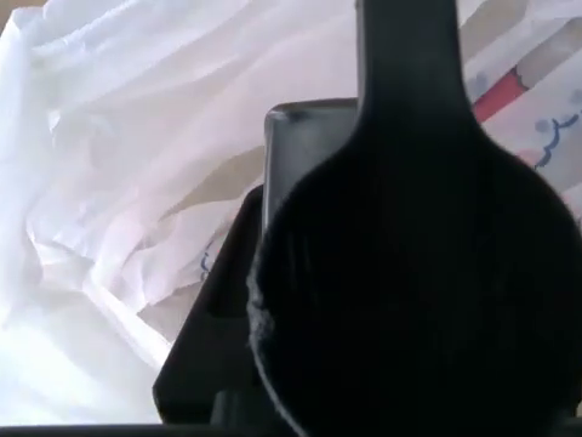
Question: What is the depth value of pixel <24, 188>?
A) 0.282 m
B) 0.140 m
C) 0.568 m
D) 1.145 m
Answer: B)

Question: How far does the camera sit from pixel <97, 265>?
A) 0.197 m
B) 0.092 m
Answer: A)

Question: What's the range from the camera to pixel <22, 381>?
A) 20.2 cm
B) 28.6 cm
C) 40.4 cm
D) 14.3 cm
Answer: D)

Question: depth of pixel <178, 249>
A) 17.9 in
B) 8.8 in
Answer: B)

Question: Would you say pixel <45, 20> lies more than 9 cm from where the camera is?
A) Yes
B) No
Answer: A)

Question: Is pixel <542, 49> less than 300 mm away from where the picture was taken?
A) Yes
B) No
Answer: A)

